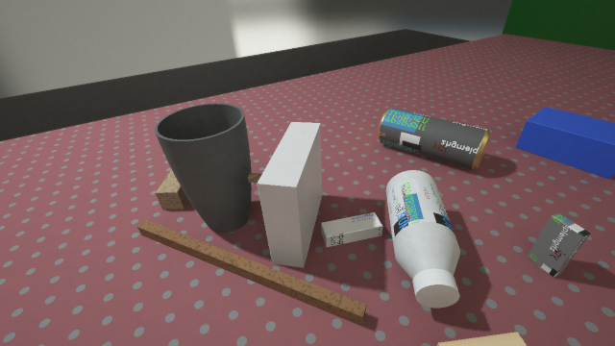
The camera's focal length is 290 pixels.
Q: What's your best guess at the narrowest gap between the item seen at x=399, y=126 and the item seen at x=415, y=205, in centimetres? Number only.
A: 8.2
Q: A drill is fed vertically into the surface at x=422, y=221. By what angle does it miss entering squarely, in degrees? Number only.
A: 12
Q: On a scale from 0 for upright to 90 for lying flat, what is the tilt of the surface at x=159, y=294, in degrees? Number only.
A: 90
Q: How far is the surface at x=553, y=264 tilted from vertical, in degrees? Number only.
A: 0
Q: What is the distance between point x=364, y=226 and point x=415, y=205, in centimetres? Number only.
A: 5.4
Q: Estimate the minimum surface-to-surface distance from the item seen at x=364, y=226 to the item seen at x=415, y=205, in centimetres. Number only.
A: 0.8
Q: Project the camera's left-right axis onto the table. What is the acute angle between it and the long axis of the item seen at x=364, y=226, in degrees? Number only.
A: 12
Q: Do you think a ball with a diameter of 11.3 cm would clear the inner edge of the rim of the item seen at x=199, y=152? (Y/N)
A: N.
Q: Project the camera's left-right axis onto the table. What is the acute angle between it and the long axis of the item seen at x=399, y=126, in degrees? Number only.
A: 38
